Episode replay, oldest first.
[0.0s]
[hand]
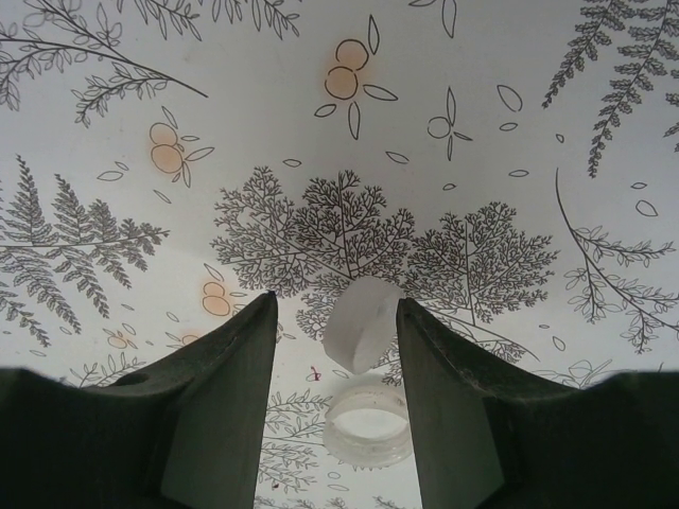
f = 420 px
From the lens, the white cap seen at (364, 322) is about 14.1 cm away.
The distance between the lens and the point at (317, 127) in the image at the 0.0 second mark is 12.7 cm.
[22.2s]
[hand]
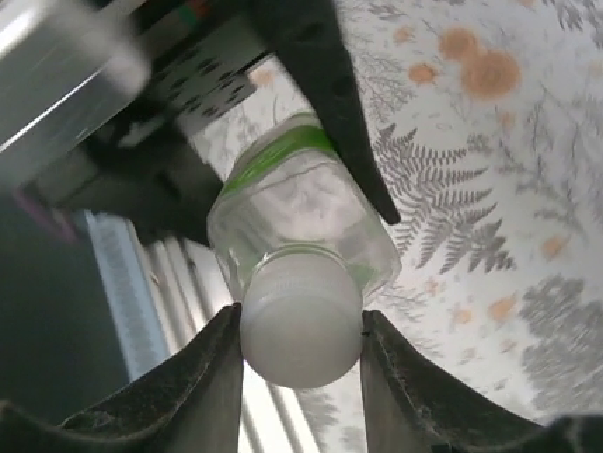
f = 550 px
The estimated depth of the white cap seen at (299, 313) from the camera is 13.2 cm.
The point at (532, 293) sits 38.8 cm from the camera.
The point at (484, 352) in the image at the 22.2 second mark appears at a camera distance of 38.6 cm.
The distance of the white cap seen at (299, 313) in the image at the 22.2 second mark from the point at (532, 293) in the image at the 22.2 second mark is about 30.7 cm.
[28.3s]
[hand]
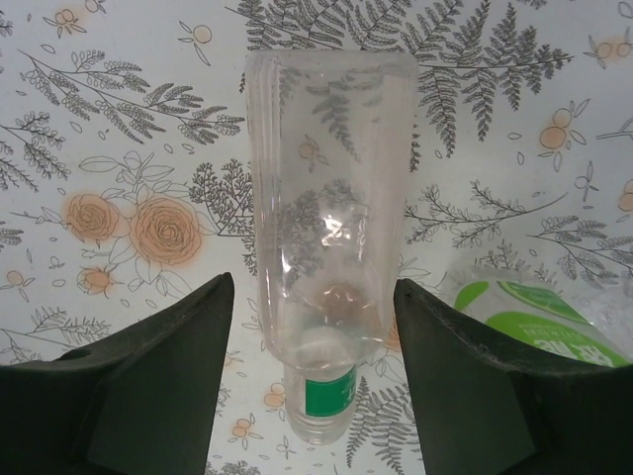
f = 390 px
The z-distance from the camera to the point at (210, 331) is 11.7 cm.
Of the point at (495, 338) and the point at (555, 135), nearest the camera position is the point at (495, 338).
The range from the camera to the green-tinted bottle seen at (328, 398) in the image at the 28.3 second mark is 19.9 cm.
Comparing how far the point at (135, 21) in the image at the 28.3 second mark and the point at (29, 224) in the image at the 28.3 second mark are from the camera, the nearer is the point at (135, 21) in the image at the 28.3 second mark.
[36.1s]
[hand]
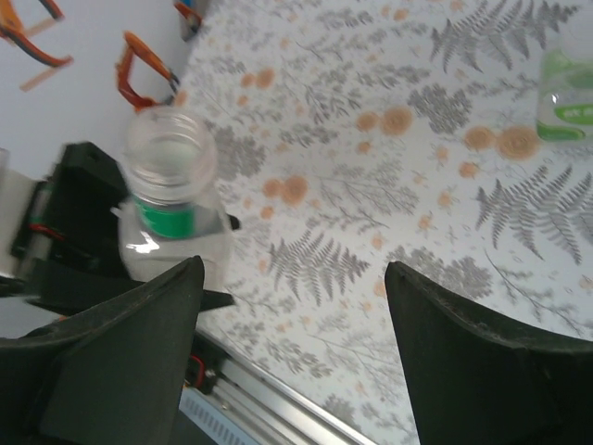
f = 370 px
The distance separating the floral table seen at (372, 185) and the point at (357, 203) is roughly 3.0 cm.
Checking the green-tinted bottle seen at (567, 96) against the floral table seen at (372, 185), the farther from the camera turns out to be the floral table.
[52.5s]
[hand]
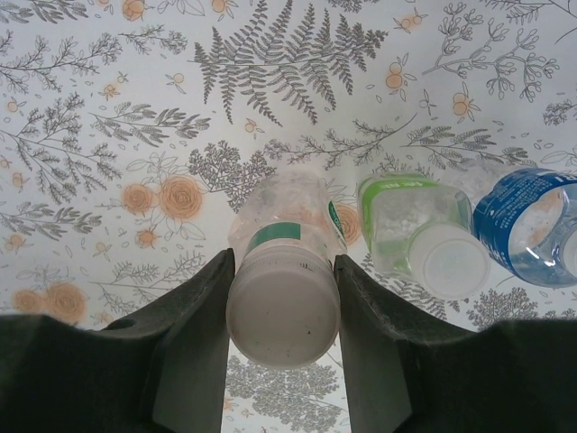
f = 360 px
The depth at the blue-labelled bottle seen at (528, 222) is 18.5 cm.
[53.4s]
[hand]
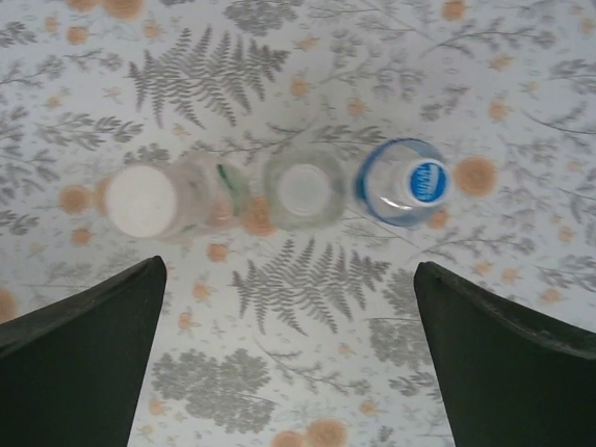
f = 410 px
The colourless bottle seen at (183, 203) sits 21.4 cm from the camera.
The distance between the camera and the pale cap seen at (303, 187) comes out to 24.8 cm.
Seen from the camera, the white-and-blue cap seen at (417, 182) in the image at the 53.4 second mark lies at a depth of 24.7 cm.
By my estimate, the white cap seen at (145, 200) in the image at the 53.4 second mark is 20.4 cm from the camera.
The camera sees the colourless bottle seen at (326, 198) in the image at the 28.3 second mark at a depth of 20.9 cm.
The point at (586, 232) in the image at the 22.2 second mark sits 39.0 cm from the camera.
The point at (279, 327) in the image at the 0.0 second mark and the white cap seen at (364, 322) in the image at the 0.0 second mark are 4.3 cm apart.
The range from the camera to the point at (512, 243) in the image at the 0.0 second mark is 14.2 cm.
